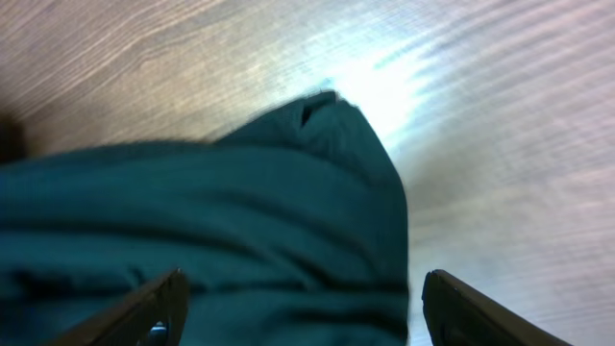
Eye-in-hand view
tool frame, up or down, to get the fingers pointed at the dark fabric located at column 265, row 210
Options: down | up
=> down
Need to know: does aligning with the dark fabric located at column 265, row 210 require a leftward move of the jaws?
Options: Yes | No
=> Yes
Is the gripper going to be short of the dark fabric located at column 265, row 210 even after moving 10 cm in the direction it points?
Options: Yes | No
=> Yes
